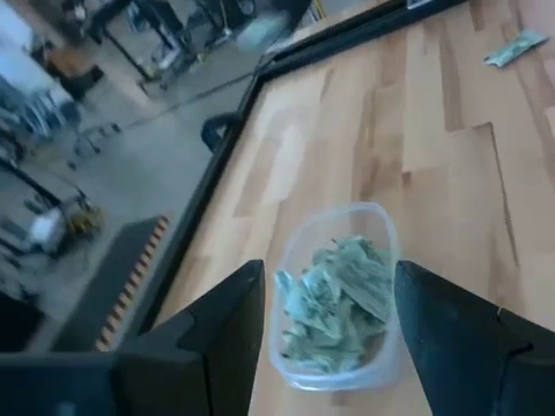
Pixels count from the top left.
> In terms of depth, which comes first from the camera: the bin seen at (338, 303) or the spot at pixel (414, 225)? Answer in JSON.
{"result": "bin seen at (338, 303)"}
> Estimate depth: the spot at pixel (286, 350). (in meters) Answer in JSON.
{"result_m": 0.26}
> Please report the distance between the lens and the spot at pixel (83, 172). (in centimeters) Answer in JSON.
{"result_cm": 385}
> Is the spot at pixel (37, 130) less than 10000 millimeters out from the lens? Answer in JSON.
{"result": true}
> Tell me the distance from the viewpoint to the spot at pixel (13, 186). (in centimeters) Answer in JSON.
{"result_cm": 377}
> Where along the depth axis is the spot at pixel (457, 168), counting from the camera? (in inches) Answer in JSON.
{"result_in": 13}
